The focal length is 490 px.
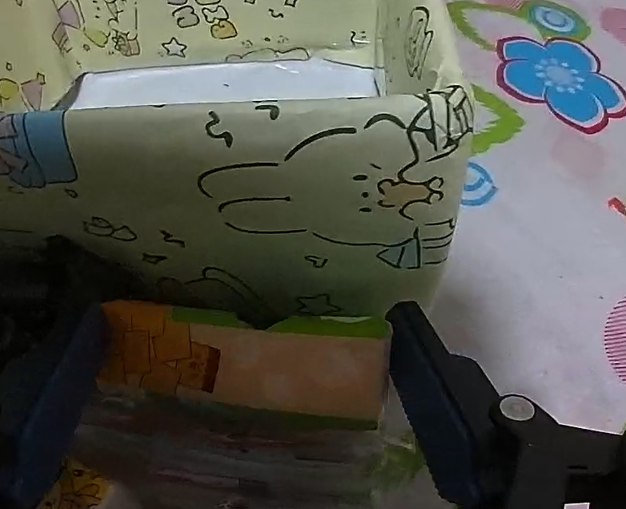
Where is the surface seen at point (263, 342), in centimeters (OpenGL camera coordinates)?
(-1.2, -2.2, -11.9)

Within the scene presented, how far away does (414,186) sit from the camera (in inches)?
3.85

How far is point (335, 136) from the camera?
0.088 m

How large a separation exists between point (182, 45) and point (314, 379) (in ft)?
0.611

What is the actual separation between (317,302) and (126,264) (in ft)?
0.184

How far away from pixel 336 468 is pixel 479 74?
20.5 centimetres

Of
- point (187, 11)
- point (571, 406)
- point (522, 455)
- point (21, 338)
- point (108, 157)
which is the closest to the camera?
point (522, 455)

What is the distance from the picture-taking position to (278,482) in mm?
121

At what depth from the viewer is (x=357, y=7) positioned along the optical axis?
0.678 ft

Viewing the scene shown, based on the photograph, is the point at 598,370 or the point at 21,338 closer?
the point at 21,338

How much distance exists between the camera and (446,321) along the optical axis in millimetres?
166

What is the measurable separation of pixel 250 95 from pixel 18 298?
15.1cm

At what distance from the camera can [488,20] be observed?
26.7 centimetres

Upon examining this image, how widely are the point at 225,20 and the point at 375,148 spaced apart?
0.535 feet

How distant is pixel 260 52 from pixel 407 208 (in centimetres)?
16.0

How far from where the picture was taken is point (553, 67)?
0.238 m

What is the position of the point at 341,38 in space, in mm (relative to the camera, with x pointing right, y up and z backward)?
(16, 103, -221)

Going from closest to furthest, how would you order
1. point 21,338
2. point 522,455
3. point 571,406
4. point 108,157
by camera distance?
point 522,455, point 108,157, point 21,338, point 571,406

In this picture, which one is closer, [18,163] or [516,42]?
[18,163]

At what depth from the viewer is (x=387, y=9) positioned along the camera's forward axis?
0.169m

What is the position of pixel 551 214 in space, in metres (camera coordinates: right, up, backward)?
(0.098, 0.013, -0.186)

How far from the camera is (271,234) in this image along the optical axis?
11.6 cm

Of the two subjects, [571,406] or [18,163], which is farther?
[571,406]
